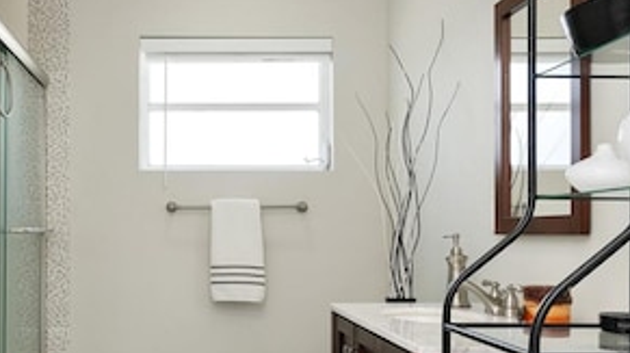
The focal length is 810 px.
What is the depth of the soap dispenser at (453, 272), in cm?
257.0
